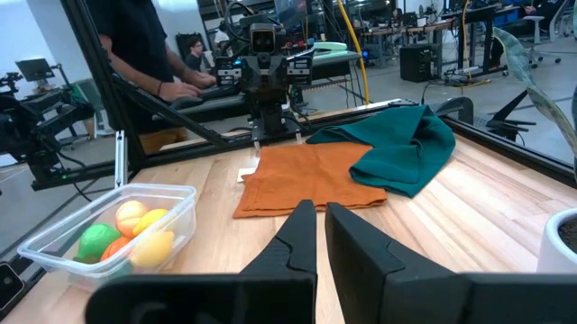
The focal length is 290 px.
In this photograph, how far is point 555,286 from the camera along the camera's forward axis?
0.036 meters

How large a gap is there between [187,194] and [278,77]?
10.57 inches

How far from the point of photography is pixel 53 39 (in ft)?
11.744

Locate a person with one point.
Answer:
[145, 45]

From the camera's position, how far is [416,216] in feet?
1.250

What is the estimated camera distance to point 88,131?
3476 millimetres

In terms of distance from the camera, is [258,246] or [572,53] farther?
[572,53]

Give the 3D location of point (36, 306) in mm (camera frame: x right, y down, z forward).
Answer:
(-305, 173, 355)

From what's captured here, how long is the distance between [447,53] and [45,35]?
549.7 cm

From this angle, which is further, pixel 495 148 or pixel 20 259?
pixel 495 148

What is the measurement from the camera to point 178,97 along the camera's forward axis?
1.096 meters

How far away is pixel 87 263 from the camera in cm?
36.7

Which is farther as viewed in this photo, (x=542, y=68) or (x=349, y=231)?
(x=542, y=68)

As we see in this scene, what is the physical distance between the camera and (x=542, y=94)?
0.620 feet

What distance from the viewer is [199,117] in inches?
41.95

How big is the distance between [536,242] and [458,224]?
7.3cm

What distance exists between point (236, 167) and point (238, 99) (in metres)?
0.502

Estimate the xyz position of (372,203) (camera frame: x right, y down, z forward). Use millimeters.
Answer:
(126, 56, 423)
